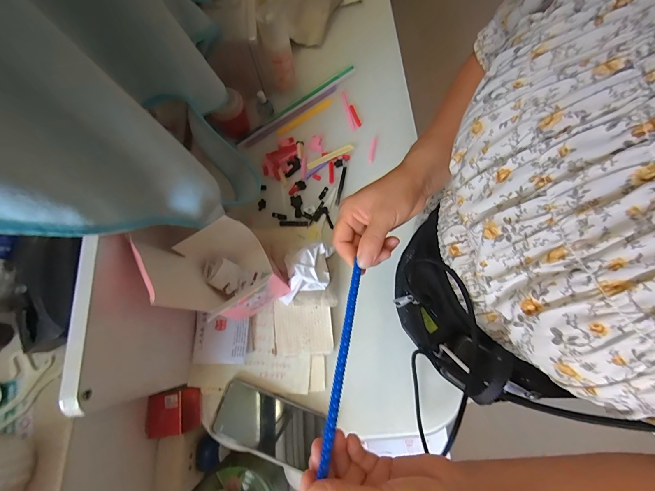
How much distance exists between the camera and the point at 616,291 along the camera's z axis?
15.4 centimetres

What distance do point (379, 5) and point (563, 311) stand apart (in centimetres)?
75.8

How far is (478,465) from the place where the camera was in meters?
0.23

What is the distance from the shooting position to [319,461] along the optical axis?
22.8cm

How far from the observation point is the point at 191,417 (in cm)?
42.6

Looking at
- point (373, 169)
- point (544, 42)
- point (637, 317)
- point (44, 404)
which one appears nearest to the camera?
point (637, 317)

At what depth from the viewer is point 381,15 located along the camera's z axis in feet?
2.19

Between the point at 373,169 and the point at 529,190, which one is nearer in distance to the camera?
the point at 529,190

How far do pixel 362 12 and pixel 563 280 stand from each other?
0.74 meters

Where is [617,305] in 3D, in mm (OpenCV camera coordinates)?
(148, 30, 154)

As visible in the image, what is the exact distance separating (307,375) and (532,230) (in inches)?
14.39

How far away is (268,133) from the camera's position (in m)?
0.58

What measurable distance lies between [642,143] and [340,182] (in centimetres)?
41.6

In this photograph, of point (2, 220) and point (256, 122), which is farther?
point (256, 122)

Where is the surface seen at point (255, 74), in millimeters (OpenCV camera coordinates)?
(-122, -292, 515)

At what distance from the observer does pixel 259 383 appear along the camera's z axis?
0.45 meters

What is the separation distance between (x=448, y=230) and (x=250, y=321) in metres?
0.32

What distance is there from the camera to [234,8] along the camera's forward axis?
50.5 cm

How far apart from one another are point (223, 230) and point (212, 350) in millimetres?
182

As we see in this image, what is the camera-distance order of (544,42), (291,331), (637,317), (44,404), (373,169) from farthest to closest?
1. (373,169)
2. (291,331)
3. (44,404)
4. (544,42)
5. (637,317)

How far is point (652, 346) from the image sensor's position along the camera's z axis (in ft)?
0.48

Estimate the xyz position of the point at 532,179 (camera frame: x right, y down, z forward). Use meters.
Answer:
(0.130, -0.042, 0.192)

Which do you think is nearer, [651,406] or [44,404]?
[651,406]
